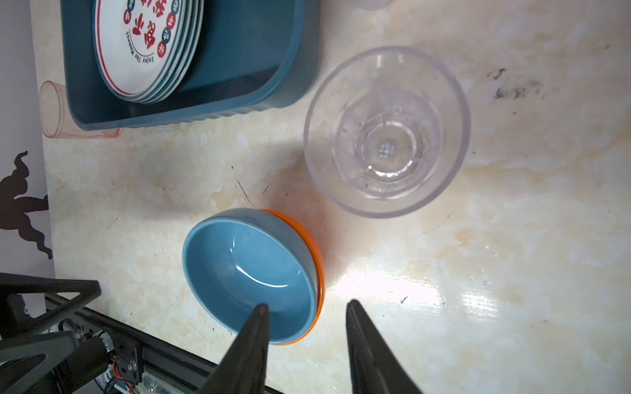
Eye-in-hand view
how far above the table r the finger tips The drop is 0.131 m.
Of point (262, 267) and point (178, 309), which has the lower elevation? Point (178, 309) is lower.
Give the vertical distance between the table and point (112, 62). Its height is 0.038 m.
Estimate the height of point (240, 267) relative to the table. It's 0.047 m up.
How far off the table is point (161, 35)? Its height is 0.032 m.
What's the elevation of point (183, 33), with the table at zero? It's 0.046 m up.
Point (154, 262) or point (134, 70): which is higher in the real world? Point (134, 70) is higher.
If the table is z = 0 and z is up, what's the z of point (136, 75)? It's 0.033 m up.
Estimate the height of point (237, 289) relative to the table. It's 0.051 m up.
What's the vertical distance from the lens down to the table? The camera is at 0.212 m.
